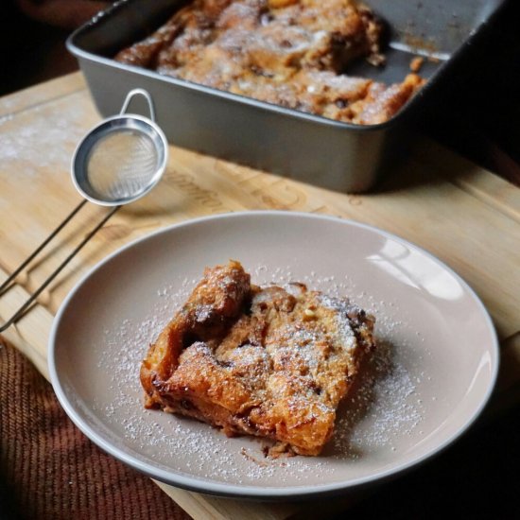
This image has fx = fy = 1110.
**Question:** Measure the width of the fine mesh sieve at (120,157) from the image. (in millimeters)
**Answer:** 71

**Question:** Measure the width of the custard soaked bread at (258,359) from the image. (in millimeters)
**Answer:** 97

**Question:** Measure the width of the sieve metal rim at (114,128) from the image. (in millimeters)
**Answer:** 68

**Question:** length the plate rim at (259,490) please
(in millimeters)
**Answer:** 188

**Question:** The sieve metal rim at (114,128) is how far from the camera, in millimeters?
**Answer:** 690

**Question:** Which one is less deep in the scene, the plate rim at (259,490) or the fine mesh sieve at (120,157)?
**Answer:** plate rim

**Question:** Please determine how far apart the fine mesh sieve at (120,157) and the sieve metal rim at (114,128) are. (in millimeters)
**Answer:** 19

